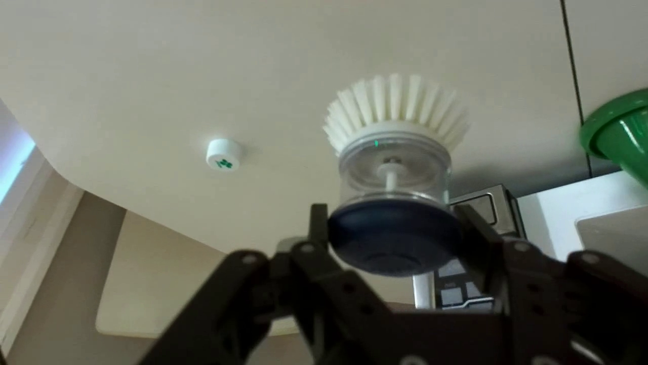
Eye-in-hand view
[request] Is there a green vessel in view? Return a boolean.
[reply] True
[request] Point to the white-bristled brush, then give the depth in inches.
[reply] (394, 162), 6.4in
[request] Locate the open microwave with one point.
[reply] Not found.
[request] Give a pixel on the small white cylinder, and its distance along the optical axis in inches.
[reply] (223, 150), 12.5in
